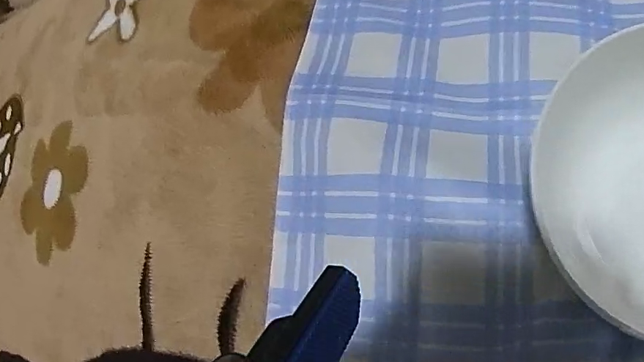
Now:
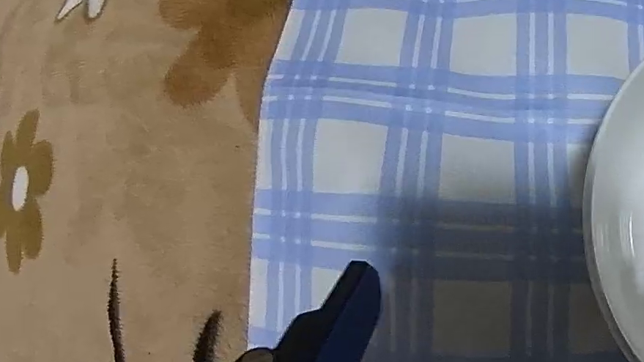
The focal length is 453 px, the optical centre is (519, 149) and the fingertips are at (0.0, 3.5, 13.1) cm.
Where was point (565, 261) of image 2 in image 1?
[528, 227]
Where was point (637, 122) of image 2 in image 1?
[574, 114]
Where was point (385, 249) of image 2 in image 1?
[384, 216]
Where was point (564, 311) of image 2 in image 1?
[529, 267]
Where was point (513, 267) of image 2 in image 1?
[486, 231]
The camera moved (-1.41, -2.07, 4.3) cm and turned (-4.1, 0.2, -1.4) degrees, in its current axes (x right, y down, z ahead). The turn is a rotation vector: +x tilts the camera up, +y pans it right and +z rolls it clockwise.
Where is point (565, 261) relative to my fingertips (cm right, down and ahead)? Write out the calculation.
Same point in image 1: (528, 227)
Lens distortion: small
Corrected for the turn = (528, 227) rotated by (4.1, -0.2, 1.4) degrees = (525, 194)
Shift in y = 194 - 261 = -67 px
Pixels from centre = 194 - 149 = 45 px
Depth = (focal length · move down - pixels from centre · move ahead) / shift = (453 · (-2.07) - 45 · 4.3) / (-67) = (-937.71 - 193.5) / (-67) = -1131.21 / (-67) = 16.9 cm
Right of the camera = (x - centre x) · depth / focal length = (565 - 519) · 16.9 / 453 = 1.7 cm
Down from the camera = (y - centre y) · depth / focal length = (261 - 149) · 16.9 / 453 = 4.2 cm
Offset = (right, down, depth) - fingertips = (1.7, 4.2, 16.9) - (0.0, 3.5, 13.1) = (1.7, 0.7, 3.8) cm
Between the fingers? no
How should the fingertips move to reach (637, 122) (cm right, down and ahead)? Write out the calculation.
Same point in image 1: (574, 114)
Lens distortion: small
Corrected for the turn = (574, 114) rotated by (4.1, -0.2, 1.4) degrees = (574, 83)
Shift in x = 574 - 637 = -63 px
Pixels from centre = 574 - 519 = 55 px
Depth = (focal length · move right - pixels from centre · move ahead) / shift = (453 · (-1.41) - 55 · 4.3) / (-63) = (-638.73 - 236.5) / (-63) = -875.23 / (-63) = 13.9 cm
Right of the camera = (x - centre x) · depth / focal length = (637 - 519) · 13.9 / 453 = 3.6 cm
Down from the camera = (y - centre y) · depth / focal length = (122 - 149) · 13.9 / 453 = -0.8 cm
Offset = (right, down, depth) - fingertips = (3.6, -0.8, 13.9) - (0.0, 3.5, 13.1) = (3.6, -4.3, 0.8) cm
Between the fingers? no
